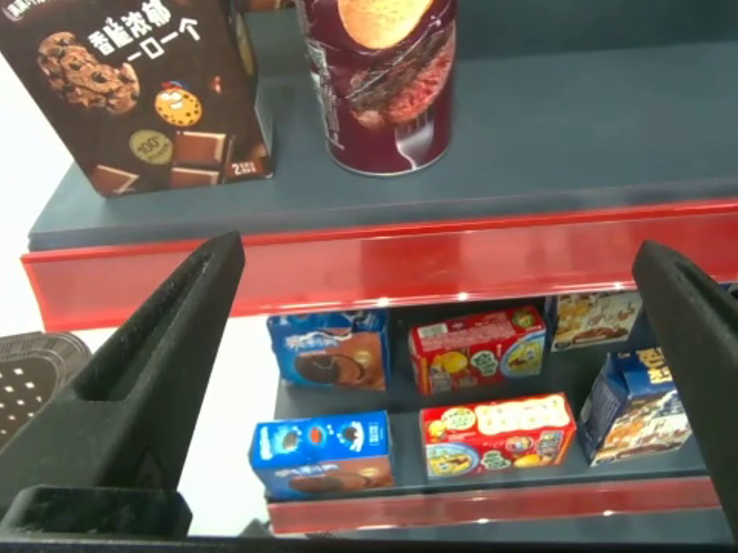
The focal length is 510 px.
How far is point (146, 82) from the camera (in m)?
0.210
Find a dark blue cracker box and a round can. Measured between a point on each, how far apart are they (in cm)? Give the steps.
Dark blue cracker box: at (317, 455), depth ≈ 49.3 cm
Round can: at (378, 40), depth ≈ 20.1 cm
Gap across the image ≈ 27.7 cm
Depth gap = 49.3 - 20.1 = 29.2 cm
Total distance = √(gap across the image² + depth gap²) = √(27.7² + 29.2²) = 40.2 cm
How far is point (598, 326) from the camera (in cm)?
63.3
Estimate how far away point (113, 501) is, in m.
0.067
